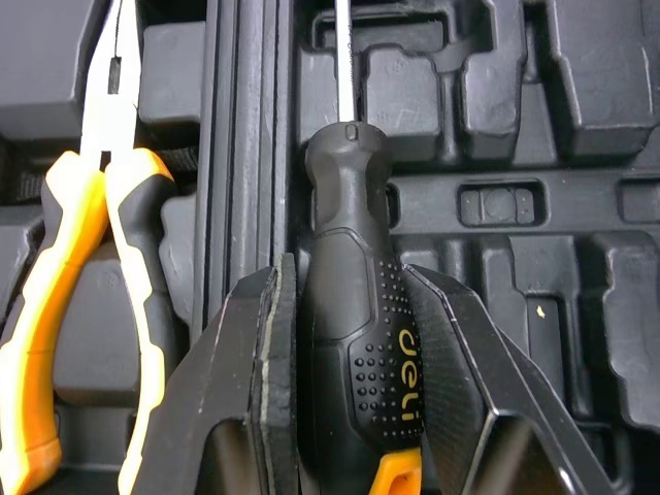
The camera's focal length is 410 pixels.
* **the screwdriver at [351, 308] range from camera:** 7.9 cm
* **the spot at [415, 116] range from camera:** 11.2 cm
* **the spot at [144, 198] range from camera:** 11.2 cm
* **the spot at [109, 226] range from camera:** 12.1 cm
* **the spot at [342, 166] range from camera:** 9.1 cm
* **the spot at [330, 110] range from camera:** 11.6 cm
